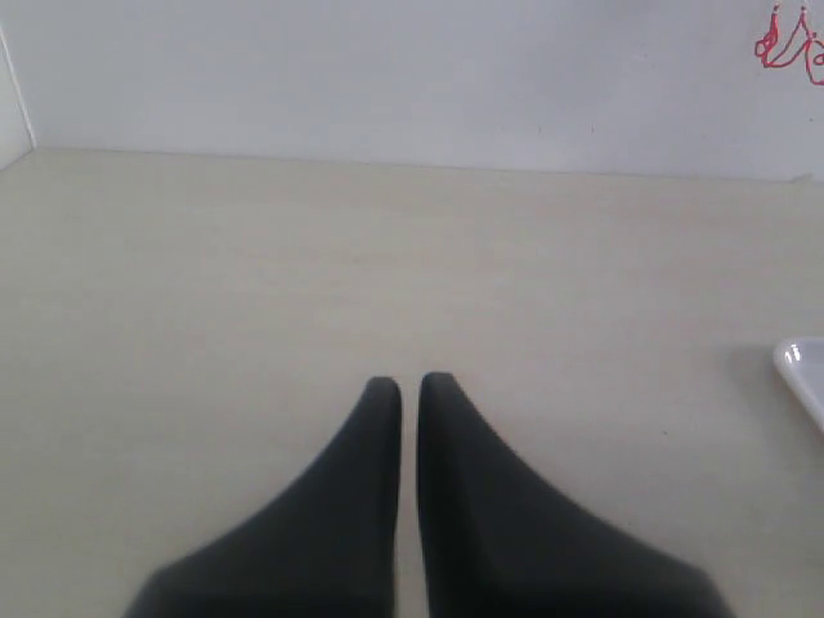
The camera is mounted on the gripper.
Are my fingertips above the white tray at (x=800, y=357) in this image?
No.
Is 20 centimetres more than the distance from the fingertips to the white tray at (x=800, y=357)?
No.
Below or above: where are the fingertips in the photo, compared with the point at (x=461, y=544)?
Above.
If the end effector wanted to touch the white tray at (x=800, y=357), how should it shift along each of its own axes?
25.3 centimetres right, 12.1 centimetres down, 27.3 centimetres forward.
